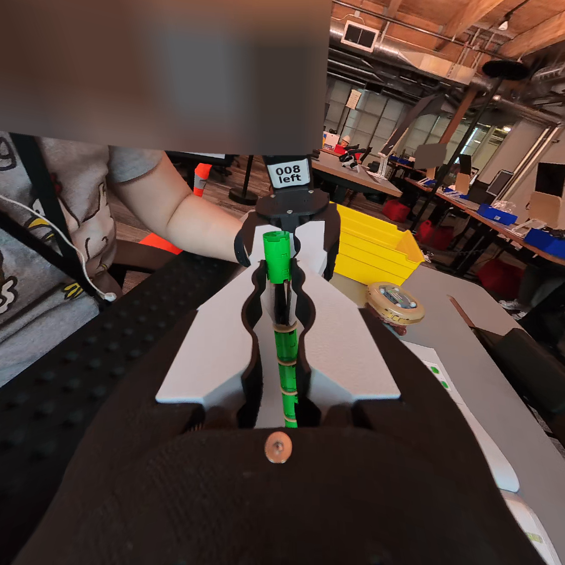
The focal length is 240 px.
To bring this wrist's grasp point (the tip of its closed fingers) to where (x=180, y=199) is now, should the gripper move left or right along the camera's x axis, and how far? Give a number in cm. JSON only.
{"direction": "left", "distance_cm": 16.3}

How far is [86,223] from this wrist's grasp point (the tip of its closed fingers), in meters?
0.253

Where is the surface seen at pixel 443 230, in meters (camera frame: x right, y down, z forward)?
(2.416, -0.780, 3.561)

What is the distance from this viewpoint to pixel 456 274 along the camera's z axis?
114.83 inches

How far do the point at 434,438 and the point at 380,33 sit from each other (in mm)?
7458

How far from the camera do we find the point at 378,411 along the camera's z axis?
0.060 meters

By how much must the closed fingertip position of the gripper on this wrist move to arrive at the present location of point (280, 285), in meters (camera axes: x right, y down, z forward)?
(0.000, 0.015, -0.008)

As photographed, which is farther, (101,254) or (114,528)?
(101,254)

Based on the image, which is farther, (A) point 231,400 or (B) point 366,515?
(A) point 231,400

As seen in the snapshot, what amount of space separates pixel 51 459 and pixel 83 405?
0.117ft

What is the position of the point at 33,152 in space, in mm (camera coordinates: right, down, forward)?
(-206, -107, 196)

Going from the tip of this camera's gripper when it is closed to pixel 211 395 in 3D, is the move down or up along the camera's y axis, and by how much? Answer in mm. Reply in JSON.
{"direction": "down", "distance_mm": 44}

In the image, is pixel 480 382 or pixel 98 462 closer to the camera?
pixel 98 462

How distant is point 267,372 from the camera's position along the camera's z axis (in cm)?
28.1

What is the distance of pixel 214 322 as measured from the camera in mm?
89

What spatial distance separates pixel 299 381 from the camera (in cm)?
7.9

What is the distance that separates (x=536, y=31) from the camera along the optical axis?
403.5cm

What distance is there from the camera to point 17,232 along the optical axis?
0.637 feet

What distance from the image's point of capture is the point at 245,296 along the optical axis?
0.102 m

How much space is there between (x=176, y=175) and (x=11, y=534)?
0.395 m

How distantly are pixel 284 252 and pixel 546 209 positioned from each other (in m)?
2.708

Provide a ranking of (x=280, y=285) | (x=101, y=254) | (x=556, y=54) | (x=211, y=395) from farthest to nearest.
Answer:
(x=556, y=54)
(x=101, y=254)
(x=280, y=285)
(x=211, y=395)

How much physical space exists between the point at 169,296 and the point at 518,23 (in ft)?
24.243

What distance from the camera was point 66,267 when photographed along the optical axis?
0.789 feet

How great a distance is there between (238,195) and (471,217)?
2669mm

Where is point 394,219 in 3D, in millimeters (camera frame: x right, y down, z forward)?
(2103, -1171, 4441)

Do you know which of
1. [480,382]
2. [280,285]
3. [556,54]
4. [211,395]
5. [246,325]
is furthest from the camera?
[556,54]
